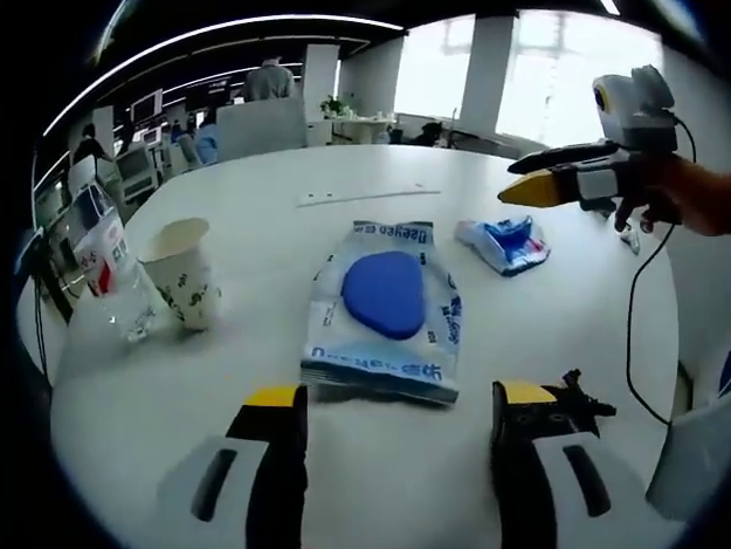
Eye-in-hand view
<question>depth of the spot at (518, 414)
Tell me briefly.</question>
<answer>Depth: 6.8 centimetres.</answer>
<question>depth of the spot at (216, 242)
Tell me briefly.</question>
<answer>Depth: 29.8 centimetres.</answer>
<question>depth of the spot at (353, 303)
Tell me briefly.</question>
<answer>Depth: 20.4 centimetres.</answer>
